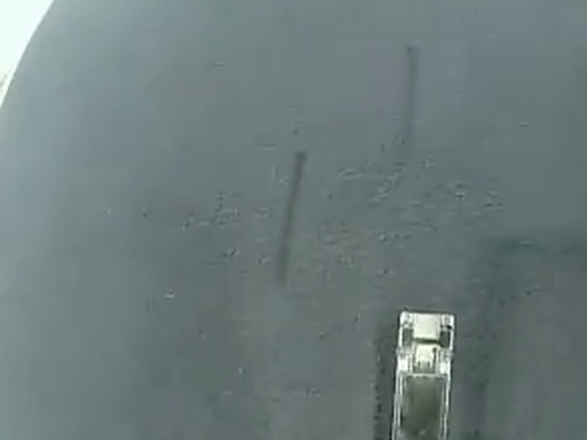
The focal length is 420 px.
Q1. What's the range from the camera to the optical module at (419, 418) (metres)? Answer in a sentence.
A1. In camera coordinates, the optical module at (419, 418) has a depth of 0.100 metres.

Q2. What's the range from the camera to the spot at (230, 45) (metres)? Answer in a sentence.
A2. In camera coordinates, the spot at (230, 45) has a depth of 0.158 metres.

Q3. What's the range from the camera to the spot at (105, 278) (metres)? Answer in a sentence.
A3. In camera coordinates, the spot at (105, 278) has a depth of 0.140 metres.

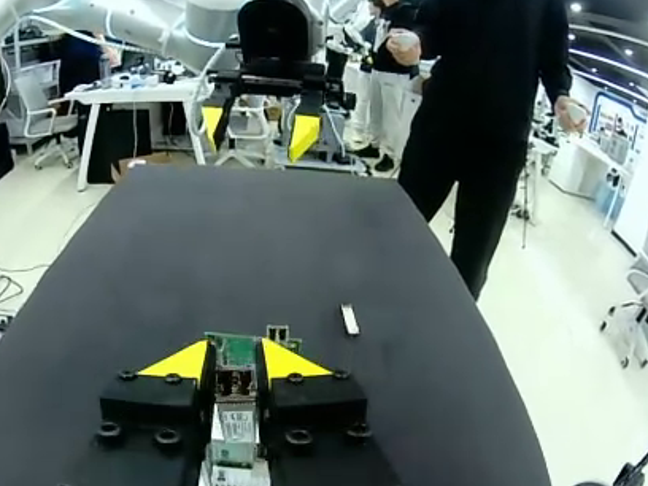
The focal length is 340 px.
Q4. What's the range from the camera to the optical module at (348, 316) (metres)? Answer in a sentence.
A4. In camera coordinates, the optical module at (348, 316) has a depth of 0.434 metres.

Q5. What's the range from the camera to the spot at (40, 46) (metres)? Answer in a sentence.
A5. In camera coordinates, the spot at (40, 46) has a depth of 2.413 metres.

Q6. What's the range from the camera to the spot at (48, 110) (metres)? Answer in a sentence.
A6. In camera coordinates, the spot at (48, 110) has a depth of 2.167 metres.

